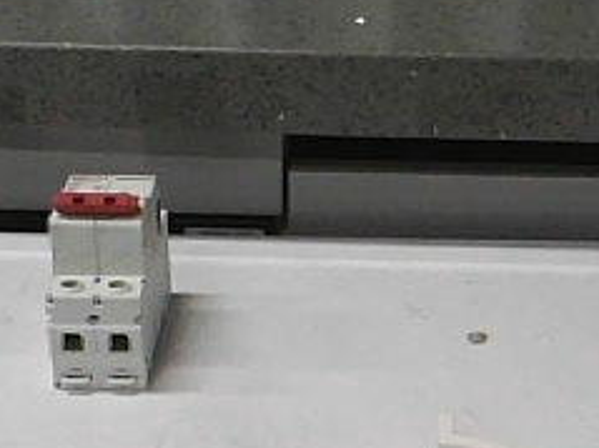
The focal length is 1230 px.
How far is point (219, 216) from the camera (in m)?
0.587
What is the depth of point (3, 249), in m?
0.579
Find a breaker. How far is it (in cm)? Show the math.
Location: (109, 221)
Edge pixels: (107, 176), (107, 389)
Size in pixels = 389 - 176 = 213 px
Real size ≈ 8.1 cm
Depth = focal length · real size / size in pixels = 1230 · 8.1 / 213 = 46.8 cm
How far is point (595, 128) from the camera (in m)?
0.540
